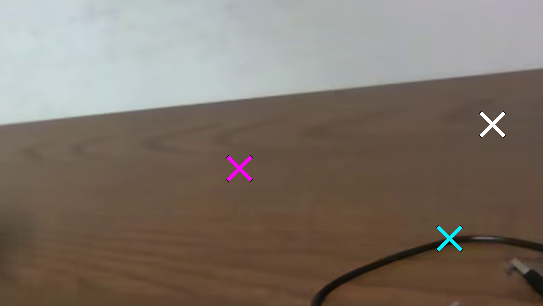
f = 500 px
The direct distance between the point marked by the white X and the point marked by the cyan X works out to 6.7 in.
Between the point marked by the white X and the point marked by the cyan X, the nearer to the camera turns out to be the point marked by the cyan X.
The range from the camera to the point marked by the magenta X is 19.8 in.
